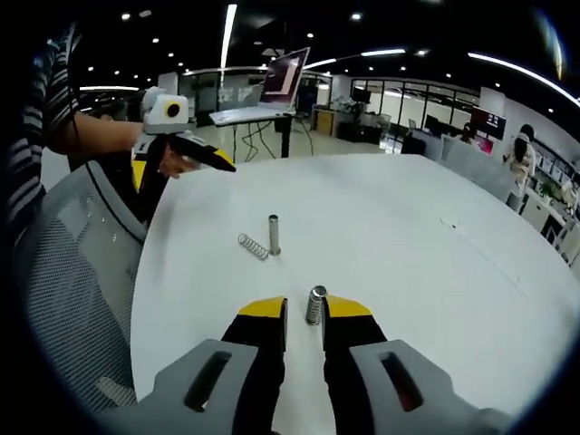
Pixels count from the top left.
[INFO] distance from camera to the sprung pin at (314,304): 154 millimeters
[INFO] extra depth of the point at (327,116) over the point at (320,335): 4465 millimeters
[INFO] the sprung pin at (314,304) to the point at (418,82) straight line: 6203 millimeters
